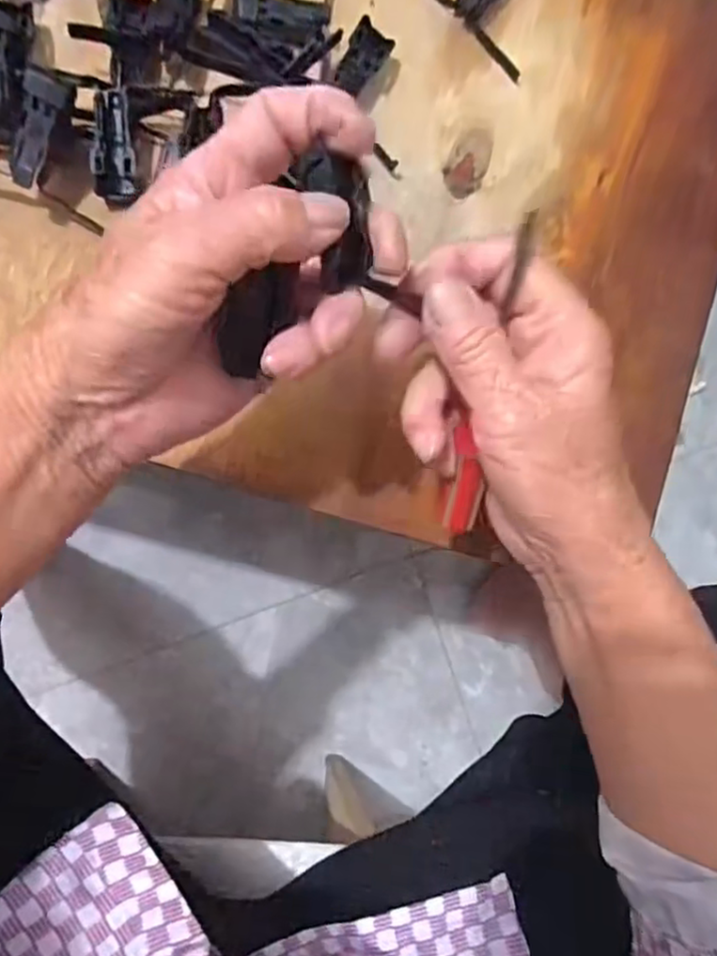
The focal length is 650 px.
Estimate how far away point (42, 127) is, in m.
0.287
